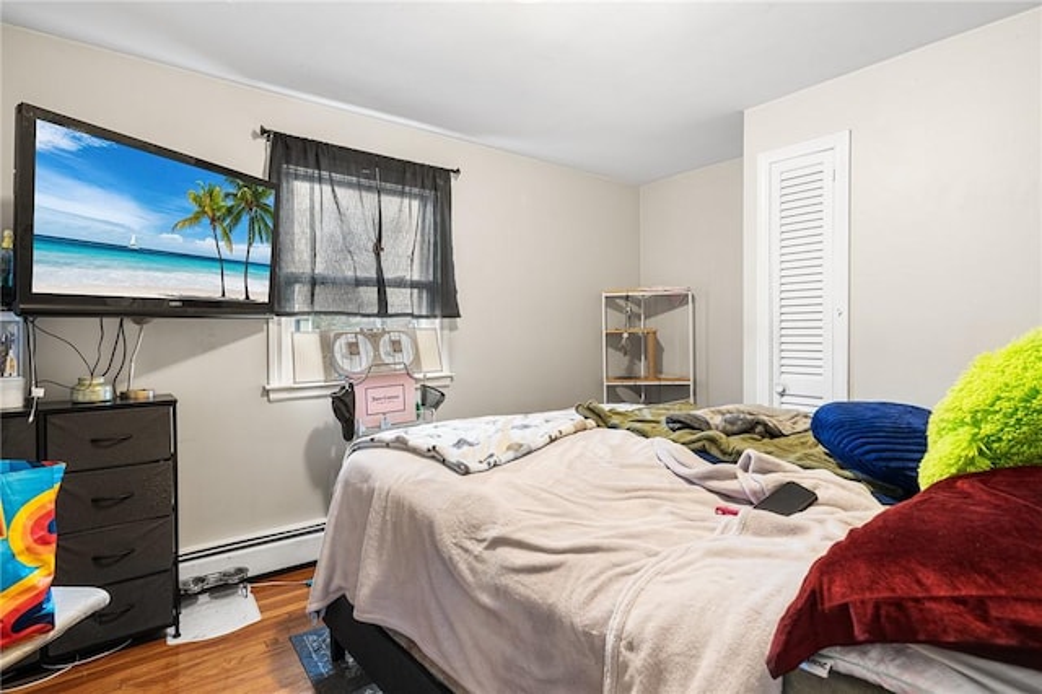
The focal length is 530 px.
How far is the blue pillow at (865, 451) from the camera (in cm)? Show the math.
Edges: (810, 429), (927, 429)
Physical size ≈ 30.7 cm
Size in pixels = 927 - 810 = 117 px
Distance from the camera = focal length · physical size / size in pixels = 530 · 30.7 / 117 = 139.1 cm
